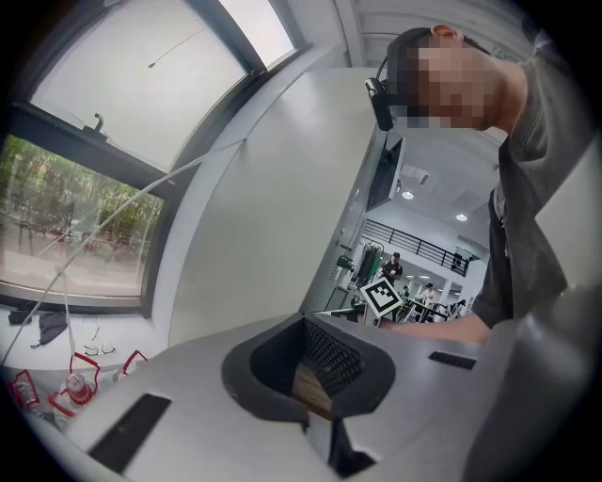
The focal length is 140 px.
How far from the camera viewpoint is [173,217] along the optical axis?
1.757 ft

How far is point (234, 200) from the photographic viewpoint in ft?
1.215

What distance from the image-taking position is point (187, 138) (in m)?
0.464

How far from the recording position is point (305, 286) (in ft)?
0.816

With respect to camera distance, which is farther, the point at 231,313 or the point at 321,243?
the point at 231,313

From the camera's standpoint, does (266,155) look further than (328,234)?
Yes

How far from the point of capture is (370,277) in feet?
7.903

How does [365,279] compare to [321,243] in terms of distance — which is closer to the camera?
[321,243]

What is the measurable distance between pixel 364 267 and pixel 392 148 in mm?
2216

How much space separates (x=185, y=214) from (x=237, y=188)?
0.310m

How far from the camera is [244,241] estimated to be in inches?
12.73

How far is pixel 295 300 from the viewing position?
9.80 inches

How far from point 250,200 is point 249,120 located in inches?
16.95

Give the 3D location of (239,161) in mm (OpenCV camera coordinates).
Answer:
(-198, -265, 410)

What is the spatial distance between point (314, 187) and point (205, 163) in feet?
1.831

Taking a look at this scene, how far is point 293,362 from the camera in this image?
0.083 m

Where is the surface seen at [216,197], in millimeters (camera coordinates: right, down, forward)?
(-268, -145, 410)
